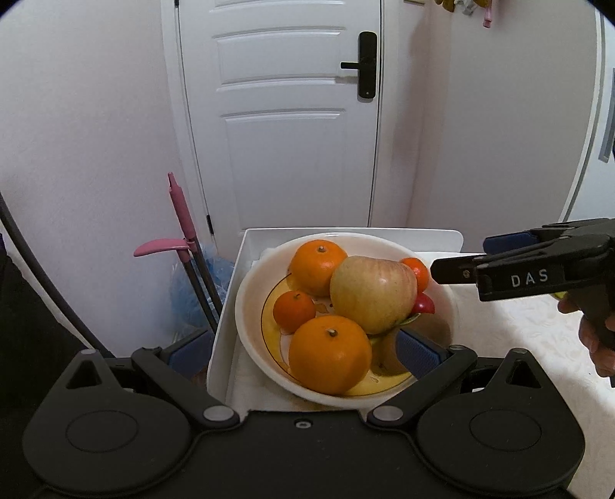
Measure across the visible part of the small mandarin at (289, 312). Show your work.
Actual size: about 3.7 cm
Endpoints: (276, 323), (309, 296)
Size in pixels = sqrt((309 - 276)^2 + (323 - 296)^2) = 43 px
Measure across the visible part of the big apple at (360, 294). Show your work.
Actual size: about 7.1 cm
Endpoints: (329, 290), (414, 301)
Size in pixels = sqrt((414 - 329)^2 + (301 - 290)^2) = 86 px
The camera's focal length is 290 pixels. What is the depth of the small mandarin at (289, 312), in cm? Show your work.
Depth = focal length * actual size / size in pixels = 290 * 3.7 / 43 = 25.0 cm
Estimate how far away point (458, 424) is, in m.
0.052
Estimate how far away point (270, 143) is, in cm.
109.2
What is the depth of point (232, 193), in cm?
124.1
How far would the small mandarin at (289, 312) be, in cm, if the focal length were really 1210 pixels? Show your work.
Depth = focal length * actual size / size in pixels = 1210 * 3.7 / 43 = 104.1 cm
